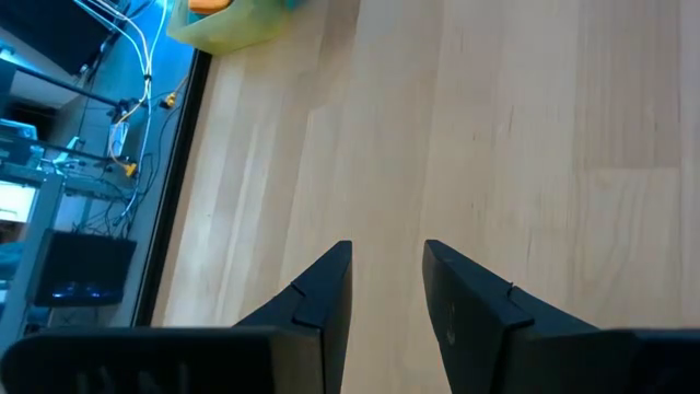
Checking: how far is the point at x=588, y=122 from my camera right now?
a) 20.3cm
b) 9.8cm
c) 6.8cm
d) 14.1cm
a) 20.3cm

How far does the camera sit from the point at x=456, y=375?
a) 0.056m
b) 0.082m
b) 0.082m

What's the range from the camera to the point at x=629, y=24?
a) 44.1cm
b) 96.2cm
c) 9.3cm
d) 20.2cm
d) 20.2cm

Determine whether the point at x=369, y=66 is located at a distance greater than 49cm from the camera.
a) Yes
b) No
b) No

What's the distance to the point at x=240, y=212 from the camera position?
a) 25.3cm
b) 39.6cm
b) 39.6cm

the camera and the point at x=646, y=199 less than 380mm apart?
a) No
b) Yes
b) Yes

